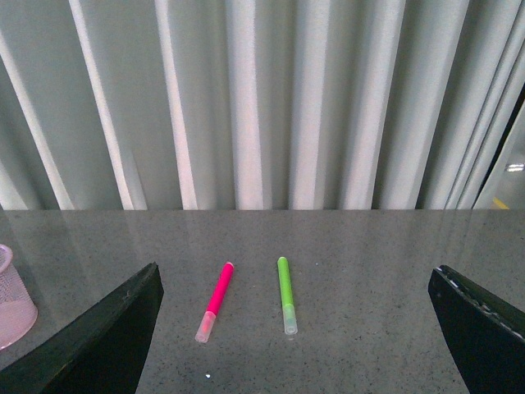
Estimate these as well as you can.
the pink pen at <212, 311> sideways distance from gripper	7.4 cm left
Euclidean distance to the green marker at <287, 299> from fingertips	35.6 cm
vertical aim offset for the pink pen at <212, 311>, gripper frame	26.3 cm down
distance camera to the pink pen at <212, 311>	41.9 cm
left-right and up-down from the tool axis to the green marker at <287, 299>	2.4 cm right, 26.4 cm down
